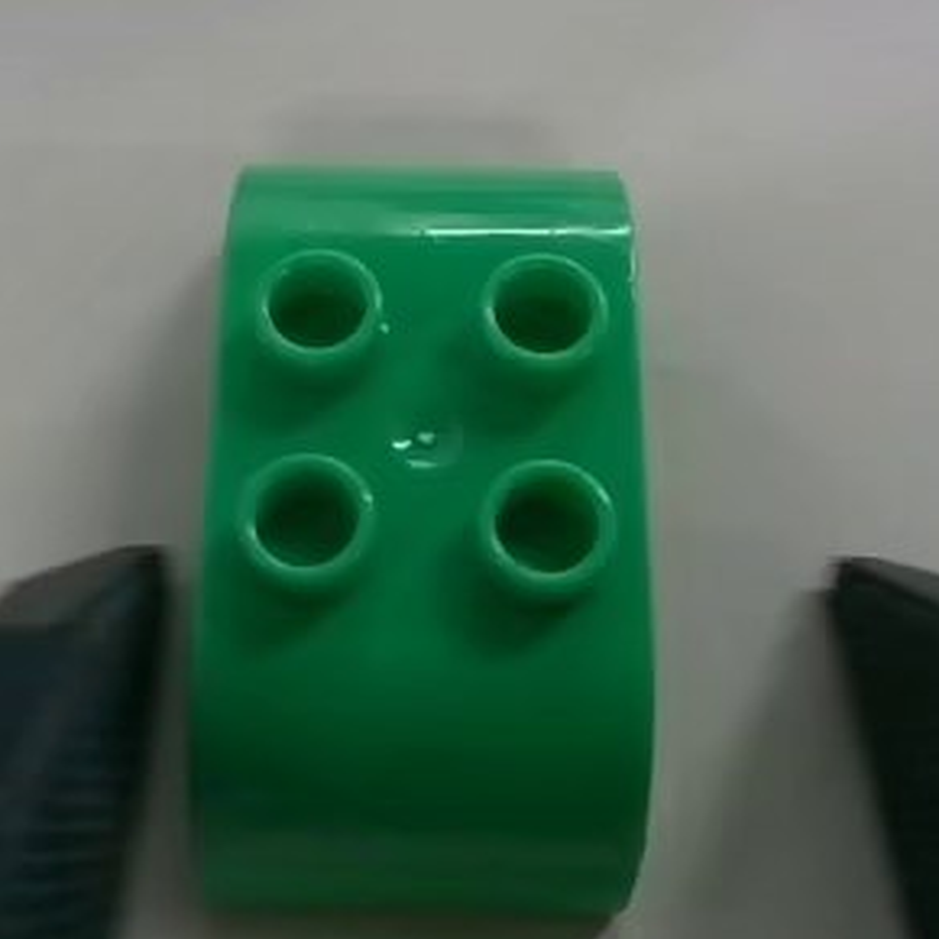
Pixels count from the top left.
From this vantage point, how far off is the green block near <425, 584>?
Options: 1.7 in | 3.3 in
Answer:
3.3 in
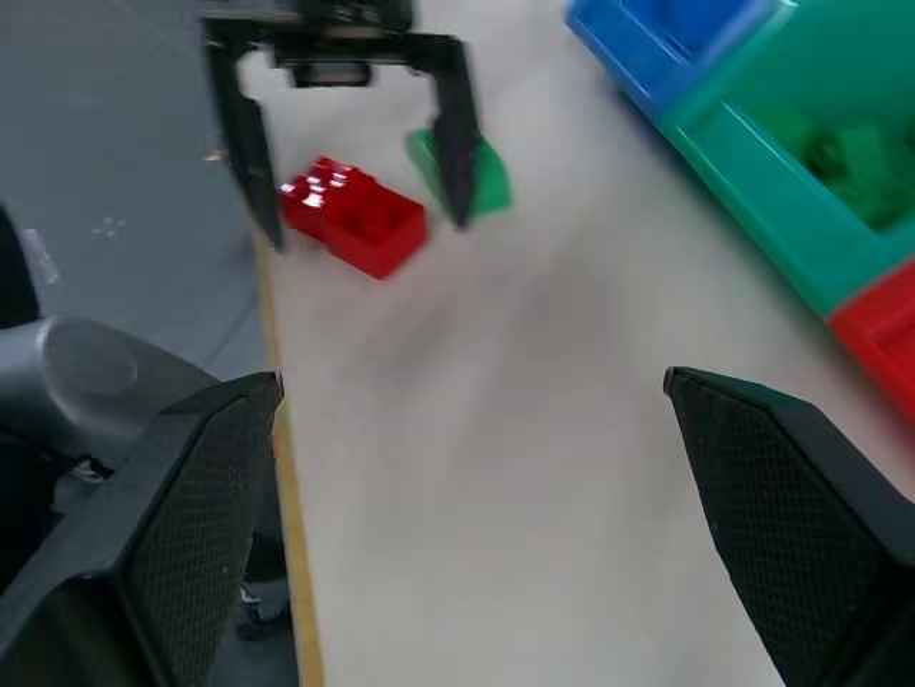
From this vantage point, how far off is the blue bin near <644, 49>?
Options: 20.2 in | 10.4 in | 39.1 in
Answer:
10.4 in
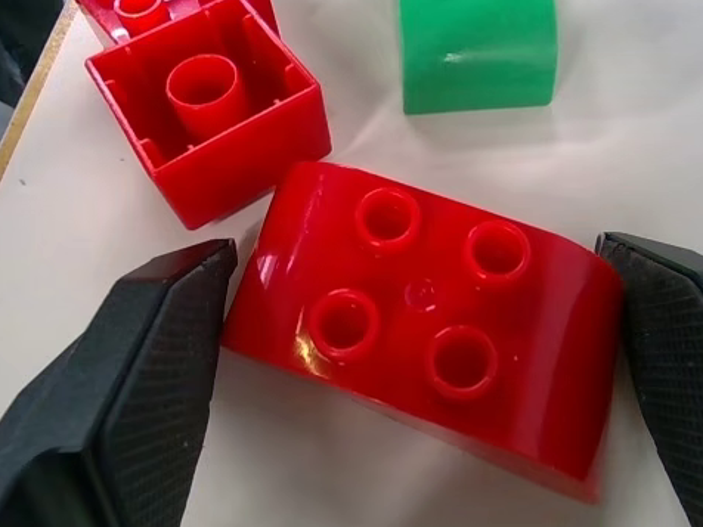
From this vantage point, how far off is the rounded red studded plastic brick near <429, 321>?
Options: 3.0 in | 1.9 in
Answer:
3.0 in
